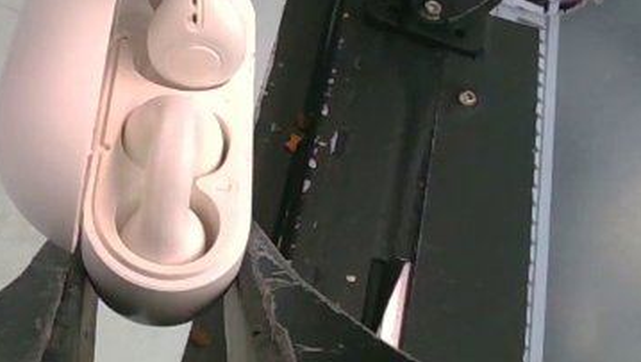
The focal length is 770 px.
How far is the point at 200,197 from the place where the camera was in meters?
0.110

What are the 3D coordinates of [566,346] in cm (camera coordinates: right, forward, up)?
(11.4, 39.5, -7.8)

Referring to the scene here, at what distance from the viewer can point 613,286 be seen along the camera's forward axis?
0.420 metres

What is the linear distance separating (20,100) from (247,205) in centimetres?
3.6

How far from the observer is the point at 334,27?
1.457 ft

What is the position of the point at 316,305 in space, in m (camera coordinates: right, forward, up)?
(-0.001, 0.102, -0.016)

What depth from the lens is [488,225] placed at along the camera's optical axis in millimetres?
410

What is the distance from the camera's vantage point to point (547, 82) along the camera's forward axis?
46.6 centimetres

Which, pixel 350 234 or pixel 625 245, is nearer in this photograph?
pixel 350 234

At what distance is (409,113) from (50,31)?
1.104 ft

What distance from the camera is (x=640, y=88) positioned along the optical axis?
491mm

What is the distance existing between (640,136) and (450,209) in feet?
0.454

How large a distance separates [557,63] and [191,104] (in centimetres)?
40.2

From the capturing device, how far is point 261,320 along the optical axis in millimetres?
96

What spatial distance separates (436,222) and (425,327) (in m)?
0.055

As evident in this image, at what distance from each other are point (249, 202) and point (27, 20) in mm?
41

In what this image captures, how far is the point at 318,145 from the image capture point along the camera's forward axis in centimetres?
39.9

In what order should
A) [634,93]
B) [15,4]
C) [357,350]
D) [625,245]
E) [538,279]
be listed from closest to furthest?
[357,350] → [15,4] → [538,279] → [625,245] → [634,93]

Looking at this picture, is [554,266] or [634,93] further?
[634,93]

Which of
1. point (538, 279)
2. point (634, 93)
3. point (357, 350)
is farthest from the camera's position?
point (634, 93)

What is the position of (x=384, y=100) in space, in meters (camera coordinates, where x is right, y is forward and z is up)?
(0.033, 0.424, 0.044)

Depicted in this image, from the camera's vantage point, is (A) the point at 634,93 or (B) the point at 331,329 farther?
(A) the point at 634,93

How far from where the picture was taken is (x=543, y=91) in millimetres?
462
